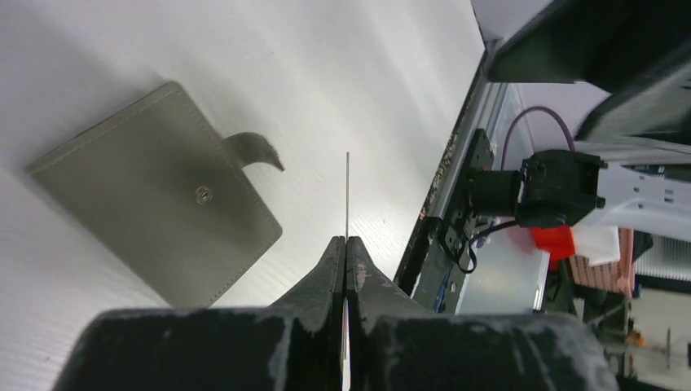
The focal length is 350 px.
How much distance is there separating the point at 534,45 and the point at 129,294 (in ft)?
0.744

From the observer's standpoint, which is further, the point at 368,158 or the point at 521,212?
the point at 521,212

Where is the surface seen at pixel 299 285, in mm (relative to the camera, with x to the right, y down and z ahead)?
(-13, 23, 90)

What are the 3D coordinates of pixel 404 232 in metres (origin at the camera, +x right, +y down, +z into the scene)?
(0.057, 0.039, 0.379)

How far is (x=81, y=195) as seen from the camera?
14.8cm

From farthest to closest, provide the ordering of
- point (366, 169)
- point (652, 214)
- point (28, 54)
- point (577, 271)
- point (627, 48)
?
point (577, 271) → point (652, 214) → point (366, 169) → point (627, 48) → point (28, 54)

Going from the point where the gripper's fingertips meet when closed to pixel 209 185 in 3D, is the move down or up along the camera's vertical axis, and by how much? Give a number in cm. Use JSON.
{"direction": "up", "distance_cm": 2.4}

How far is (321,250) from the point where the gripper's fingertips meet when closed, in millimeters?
138

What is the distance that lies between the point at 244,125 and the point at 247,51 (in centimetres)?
4.8

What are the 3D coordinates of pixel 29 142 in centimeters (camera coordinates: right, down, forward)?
(-13.6, -2.3, 14.8)

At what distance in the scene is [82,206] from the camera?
15.0cm

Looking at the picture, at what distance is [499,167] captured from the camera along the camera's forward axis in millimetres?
606

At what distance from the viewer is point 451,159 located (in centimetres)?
46.1

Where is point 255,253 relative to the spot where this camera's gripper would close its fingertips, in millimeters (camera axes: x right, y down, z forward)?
(-55, 15, 60)

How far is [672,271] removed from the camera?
297.6 cm

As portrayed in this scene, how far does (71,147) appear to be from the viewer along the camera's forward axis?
0.144 metres

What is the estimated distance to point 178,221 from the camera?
0.176 m

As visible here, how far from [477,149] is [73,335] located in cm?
47.6

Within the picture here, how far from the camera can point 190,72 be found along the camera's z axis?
0.652 ft

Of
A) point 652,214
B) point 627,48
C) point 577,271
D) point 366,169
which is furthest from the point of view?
point 577,271

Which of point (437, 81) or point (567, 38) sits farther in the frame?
point (437, 81)

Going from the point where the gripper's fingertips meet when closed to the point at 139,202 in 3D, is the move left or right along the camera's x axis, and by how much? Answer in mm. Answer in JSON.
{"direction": "left", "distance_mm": 97}

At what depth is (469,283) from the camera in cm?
51.0

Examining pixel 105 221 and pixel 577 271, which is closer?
pixel 105 221

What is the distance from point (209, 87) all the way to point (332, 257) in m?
0.150

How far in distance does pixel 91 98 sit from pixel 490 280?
1.885 feet

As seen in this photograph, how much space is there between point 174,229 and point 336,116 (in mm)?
162
